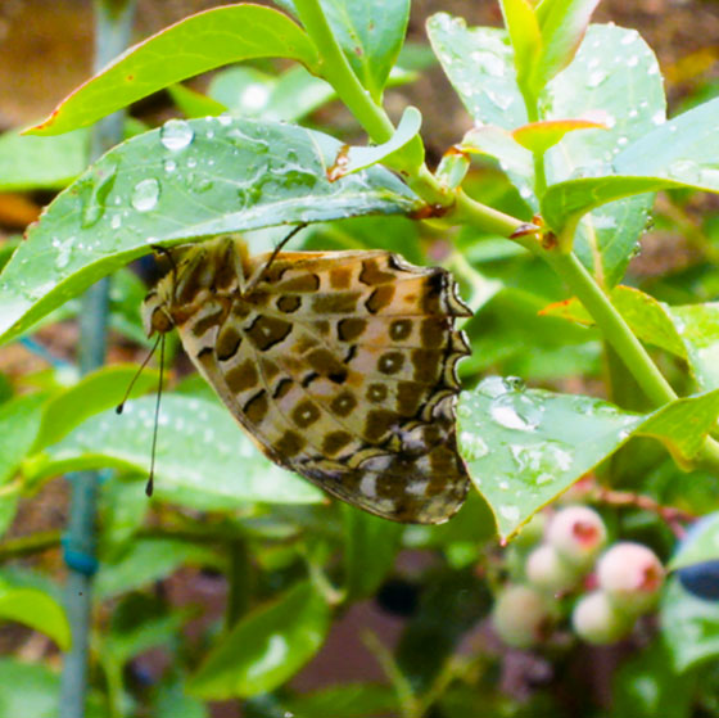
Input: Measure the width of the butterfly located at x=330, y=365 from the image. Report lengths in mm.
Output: 27 mm
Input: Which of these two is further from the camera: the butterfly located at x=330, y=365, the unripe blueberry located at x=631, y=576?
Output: the unripe blueberry
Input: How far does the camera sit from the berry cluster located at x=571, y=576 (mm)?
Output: 218 mm
